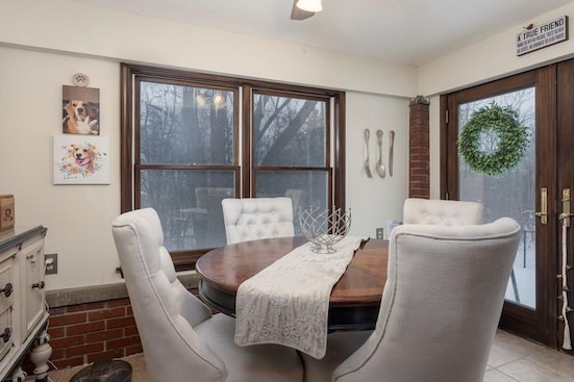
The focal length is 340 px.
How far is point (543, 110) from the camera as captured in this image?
8.47ft

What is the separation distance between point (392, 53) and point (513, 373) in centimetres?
279

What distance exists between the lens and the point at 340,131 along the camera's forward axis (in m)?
3.37

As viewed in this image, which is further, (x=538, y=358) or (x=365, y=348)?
(x=538, y=358)

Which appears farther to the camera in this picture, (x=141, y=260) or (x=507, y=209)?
(x=507, y=209)

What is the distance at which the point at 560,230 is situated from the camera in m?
2.49

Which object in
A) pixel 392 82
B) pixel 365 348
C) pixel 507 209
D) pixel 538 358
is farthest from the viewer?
pixel 392 82

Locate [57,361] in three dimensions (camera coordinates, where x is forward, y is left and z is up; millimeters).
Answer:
(2330, 1547, -1152)

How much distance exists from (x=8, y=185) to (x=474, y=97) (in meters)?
3.79

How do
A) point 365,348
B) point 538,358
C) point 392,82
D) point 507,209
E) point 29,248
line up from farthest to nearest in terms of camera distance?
point 392,82, point 507,209, point 538,358, point 29,248, point 365,348

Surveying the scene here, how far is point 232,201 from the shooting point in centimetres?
252

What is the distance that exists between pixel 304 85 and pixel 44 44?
201cm

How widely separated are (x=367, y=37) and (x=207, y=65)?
1.38 metres

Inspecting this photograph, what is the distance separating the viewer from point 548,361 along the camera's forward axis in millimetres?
2363

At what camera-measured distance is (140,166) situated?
267cm

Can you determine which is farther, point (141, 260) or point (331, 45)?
point (331, 45)

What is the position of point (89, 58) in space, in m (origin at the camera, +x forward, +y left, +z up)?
(2.42, 1.42, 0.95)

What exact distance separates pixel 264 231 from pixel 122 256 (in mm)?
1439

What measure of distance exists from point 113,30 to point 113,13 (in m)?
0.13

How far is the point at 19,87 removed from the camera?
7.37 feet

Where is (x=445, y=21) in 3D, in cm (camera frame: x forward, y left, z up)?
(260, -123, 132)

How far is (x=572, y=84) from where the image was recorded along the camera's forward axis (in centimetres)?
240

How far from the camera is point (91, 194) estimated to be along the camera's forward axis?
2.44 metres
